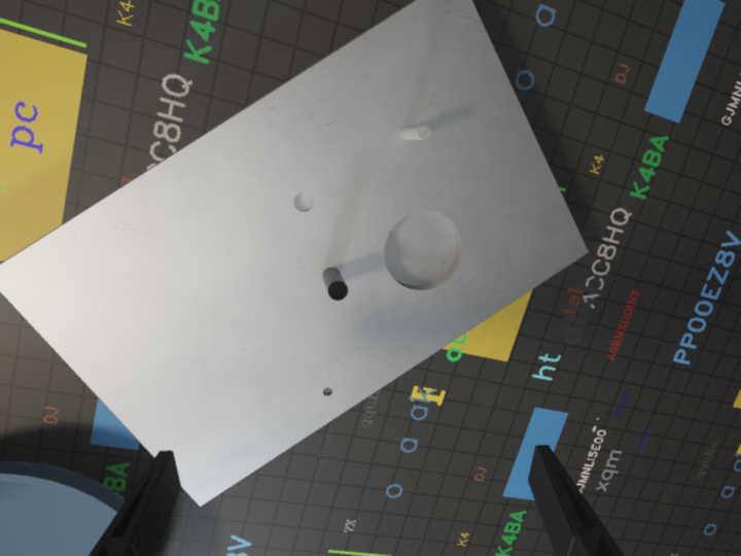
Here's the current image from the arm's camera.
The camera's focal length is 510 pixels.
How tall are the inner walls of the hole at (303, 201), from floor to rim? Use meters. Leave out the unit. 0.003
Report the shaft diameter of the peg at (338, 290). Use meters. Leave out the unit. 0.008
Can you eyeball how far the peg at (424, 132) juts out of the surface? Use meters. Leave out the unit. 0.026
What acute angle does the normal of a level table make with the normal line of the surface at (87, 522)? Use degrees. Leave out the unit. 0
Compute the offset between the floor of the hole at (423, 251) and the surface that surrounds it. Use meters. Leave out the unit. 0.008
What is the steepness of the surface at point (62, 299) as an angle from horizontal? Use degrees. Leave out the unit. 0
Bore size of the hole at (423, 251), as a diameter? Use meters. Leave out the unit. 0.036
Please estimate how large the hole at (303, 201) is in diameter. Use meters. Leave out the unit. 0.008
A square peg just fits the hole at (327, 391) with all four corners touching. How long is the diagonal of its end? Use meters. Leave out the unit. 0.004
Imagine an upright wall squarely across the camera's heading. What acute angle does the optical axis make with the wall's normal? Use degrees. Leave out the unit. 72
